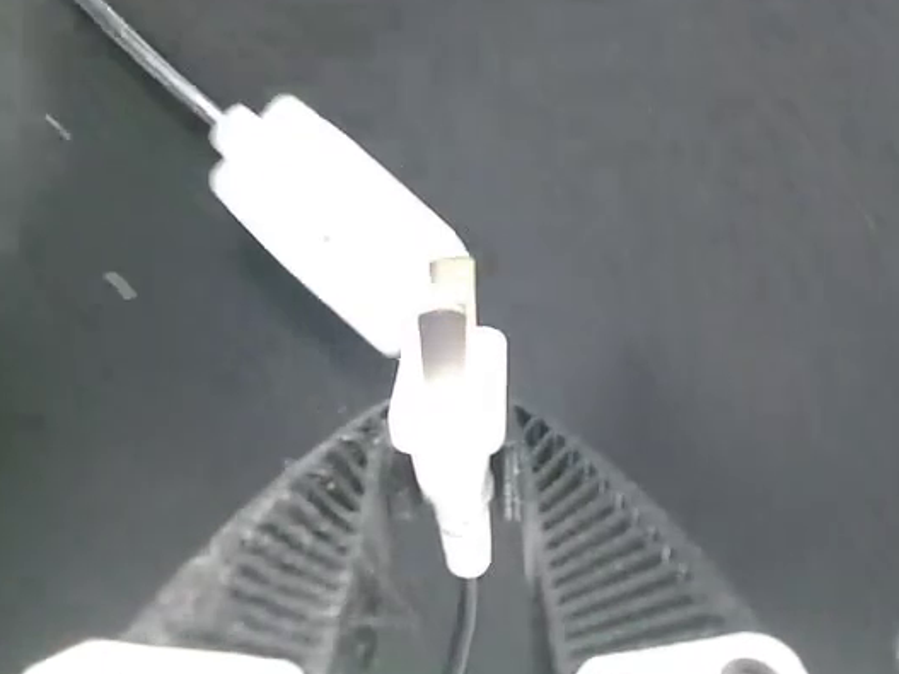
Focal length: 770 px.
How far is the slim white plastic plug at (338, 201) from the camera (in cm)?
16.7
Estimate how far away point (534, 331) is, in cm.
19.0
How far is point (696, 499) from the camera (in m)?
0.193
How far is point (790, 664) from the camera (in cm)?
7.6
